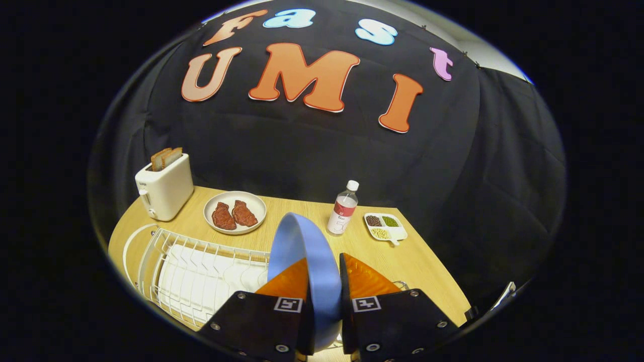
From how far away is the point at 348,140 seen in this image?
59.2 cm

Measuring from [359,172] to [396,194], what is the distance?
251 mm

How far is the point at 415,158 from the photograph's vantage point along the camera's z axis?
0.67 metres

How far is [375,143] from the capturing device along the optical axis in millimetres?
612

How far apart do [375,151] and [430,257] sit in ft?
1.67

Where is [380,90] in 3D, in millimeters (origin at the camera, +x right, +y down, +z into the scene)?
(200, -420, 492)

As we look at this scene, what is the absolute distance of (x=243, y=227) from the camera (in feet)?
1.31

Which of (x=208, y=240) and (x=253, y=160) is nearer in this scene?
(x=208, y=240)

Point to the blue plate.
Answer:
(307, 252)

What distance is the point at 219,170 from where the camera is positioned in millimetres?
576

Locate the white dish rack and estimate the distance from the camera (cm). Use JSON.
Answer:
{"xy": [201, 271], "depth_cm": 22.8}

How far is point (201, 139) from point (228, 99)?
0.707ft

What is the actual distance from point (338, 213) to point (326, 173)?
26.0cm

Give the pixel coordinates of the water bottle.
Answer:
(343, 208)

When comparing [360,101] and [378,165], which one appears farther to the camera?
[378,165]

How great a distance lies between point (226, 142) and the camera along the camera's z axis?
526 millimetres

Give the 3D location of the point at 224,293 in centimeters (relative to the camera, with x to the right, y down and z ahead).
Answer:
(-19.9, 23.7, 20.5)

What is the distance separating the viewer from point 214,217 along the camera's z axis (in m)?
0.38

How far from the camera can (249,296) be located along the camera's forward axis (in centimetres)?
6.3

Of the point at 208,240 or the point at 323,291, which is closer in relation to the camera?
the point at 323,291
